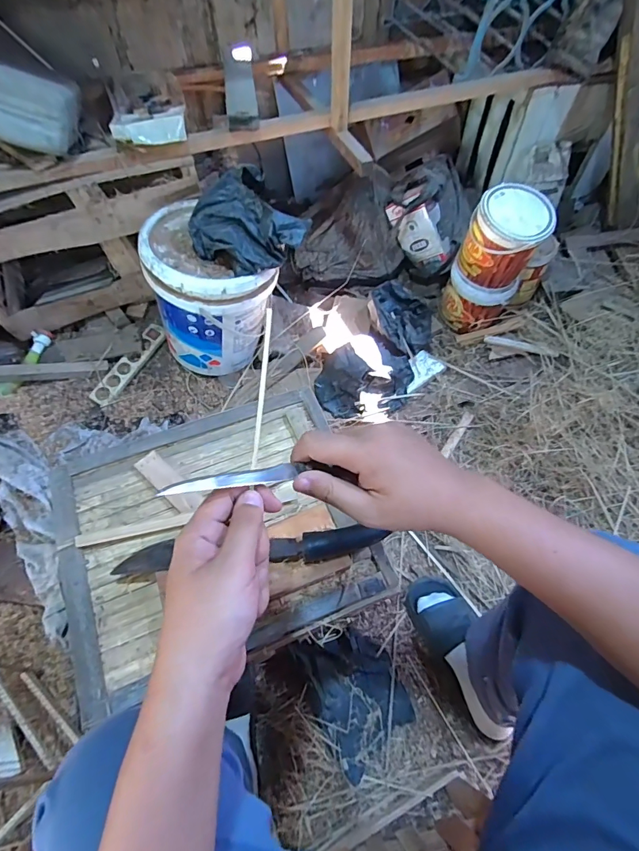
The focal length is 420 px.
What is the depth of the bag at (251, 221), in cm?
87.4
